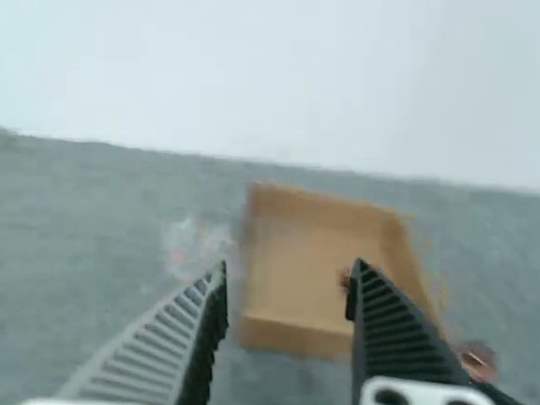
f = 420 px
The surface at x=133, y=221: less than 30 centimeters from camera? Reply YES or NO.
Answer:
NO
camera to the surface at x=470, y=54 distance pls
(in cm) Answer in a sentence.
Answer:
The surface at x=470, y=54 is at a depth of 49.4 centimeters.
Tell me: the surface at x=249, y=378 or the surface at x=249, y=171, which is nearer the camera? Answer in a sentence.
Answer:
Of the surface at x=249, y=378 and the surface at x=249, y=171, nearest the camera position is the surface at x=249, y=378.
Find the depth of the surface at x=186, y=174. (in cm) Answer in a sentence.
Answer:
Along the camera's viewing axis, the surface at x=186, y=174 is 43.4 centimeters out.
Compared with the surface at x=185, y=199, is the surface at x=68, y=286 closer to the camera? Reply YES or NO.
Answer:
YES
